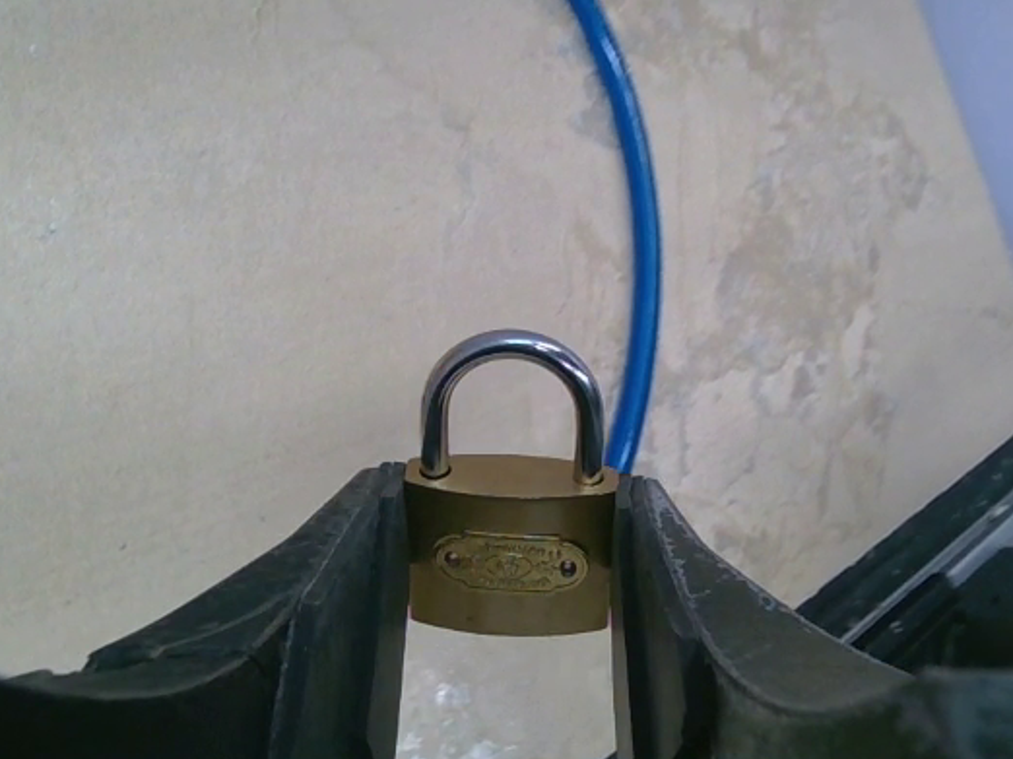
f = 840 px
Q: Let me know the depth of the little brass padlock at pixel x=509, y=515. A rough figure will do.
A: The distance from the camera to the little brass padlock at pixel x=509, y=515 is 0.14 meters.
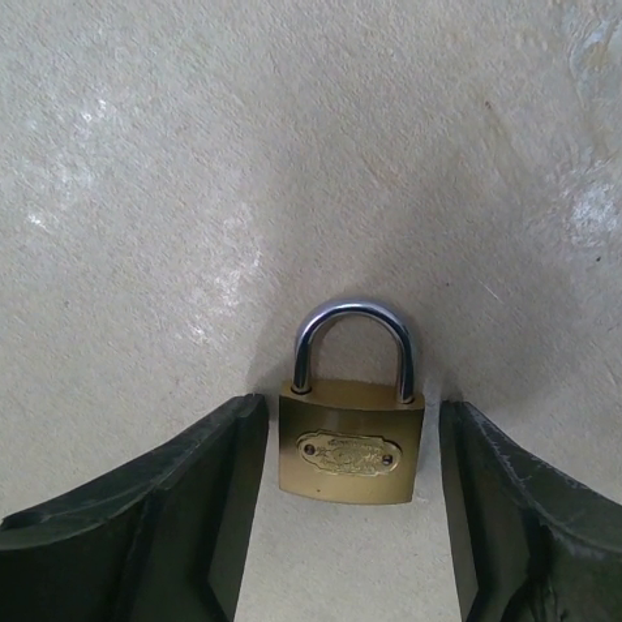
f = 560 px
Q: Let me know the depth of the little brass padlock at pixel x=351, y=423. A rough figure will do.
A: The distance from the camera to the little brass padlock at pixel x=351, y=423 is 0.14 meters.
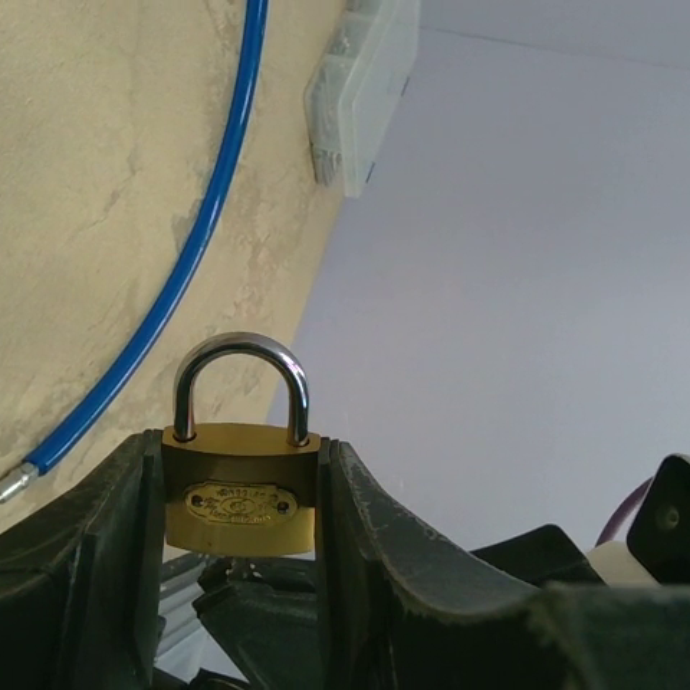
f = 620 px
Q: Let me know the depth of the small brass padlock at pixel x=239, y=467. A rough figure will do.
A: The distance from the camera to the small brass padlock at pixel x=239, y=467 is 0.13 meters.
